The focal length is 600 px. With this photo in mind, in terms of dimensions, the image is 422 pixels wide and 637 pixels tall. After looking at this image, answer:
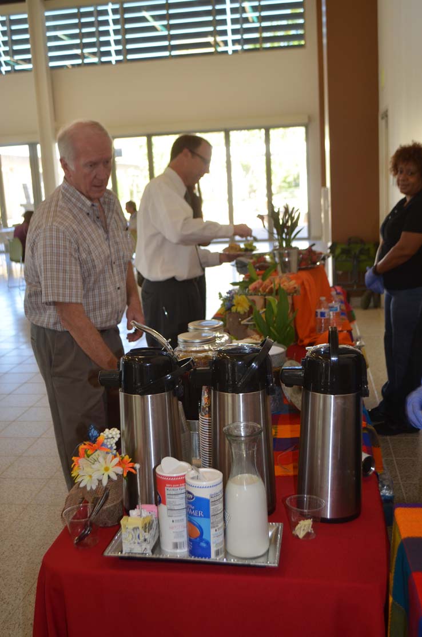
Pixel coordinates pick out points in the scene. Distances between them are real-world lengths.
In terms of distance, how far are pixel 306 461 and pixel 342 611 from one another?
0.29m

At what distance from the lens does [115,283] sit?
2.13m

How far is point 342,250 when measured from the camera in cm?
706

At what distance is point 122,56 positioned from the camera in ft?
46.5

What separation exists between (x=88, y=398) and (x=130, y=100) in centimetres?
1338

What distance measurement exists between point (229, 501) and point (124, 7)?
15.1m

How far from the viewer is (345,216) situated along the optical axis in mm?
7352

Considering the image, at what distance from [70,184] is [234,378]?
1.15 metres

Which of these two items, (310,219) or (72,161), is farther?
(310,219)

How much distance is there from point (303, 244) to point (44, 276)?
40.5 feet

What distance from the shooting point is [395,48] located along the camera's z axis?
550 centimetres

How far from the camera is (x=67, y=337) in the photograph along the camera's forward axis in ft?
6.61

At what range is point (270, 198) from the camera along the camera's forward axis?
1475 cm

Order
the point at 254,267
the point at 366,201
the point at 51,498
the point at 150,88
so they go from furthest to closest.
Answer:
the point at 150,88 → the point at 366,201 → the point at 254,267 → the point at 51,498

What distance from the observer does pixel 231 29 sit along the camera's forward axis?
13.7 metres

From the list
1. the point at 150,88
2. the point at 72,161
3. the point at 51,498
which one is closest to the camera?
the point at 72,161

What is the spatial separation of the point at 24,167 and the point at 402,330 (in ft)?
46.4

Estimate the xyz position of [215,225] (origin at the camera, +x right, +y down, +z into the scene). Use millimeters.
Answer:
(26, -491, 3188)

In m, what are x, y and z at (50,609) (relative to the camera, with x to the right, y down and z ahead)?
(-0.29, 0.53, 1.10)

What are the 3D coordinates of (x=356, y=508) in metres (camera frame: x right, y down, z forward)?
(0.29, 0.38, 1.19)

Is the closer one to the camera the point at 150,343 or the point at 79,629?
the point at 79,629

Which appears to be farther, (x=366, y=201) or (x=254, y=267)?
(x=366, y=201)

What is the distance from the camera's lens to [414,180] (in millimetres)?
3098
